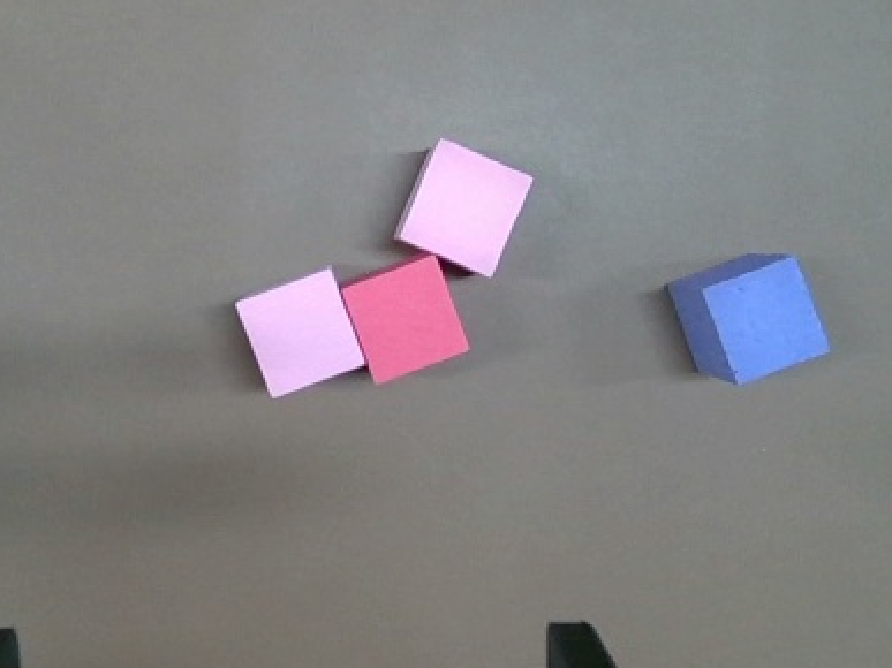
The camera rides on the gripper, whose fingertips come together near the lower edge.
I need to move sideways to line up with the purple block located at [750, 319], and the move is 24.9 centimetres right.
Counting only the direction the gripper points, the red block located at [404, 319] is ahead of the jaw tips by 35.8 centimetres.
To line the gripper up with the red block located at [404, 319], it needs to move 4.8 centimetres right.
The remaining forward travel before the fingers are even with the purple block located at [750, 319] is 35.4 centimetres.
